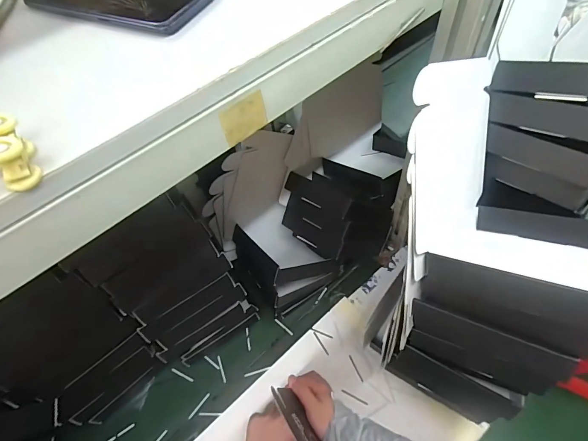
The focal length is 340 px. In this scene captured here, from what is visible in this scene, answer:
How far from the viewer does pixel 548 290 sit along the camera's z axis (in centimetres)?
29.0

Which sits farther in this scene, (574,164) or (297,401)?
(297,401)

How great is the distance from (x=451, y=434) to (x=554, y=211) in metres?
0.404

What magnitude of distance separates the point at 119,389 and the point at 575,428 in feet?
5.105

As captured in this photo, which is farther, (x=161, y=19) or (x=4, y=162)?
(x=161, y=19)

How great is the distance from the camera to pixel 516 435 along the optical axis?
4.168 feet

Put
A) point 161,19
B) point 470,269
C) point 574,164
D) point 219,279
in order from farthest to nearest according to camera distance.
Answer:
1. point 219,279
2. point 574,164
3. point 470,269
4. point 161,19

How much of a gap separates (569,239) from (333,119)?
451 millimetres

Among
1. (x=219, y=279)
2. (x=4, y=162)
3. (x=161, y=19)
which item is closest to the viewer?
(x=4, y=162)

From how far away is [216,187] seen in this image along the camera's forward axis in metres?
0.605

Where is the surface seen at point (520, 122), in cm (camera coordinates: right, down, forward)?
(28.4, -12.3, 40.9)

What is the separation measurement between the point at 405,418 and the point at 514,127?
0.511 meters

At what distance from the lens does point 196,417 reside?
64.7cm

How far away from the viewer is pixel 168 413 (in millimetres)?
661

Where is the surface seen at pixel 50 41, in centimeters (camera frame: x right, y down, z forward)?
(-18.7, -13.8, 26.2)

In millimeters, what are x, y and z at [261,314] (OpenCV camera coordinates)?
(-66, 193, 715)

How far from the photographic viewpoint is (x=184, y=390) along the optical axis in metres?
0.677

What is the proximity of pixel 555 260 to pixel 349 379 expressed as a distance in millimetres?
412

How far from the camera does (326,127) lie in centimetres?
68.8

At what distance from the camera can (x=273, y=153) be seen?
62.6 cm

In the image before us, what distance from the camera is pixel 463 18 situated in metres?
0.325

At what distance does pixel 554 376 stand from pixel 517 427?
4.157 feet

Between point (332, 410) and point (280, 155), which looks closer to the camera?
point (332, 410)
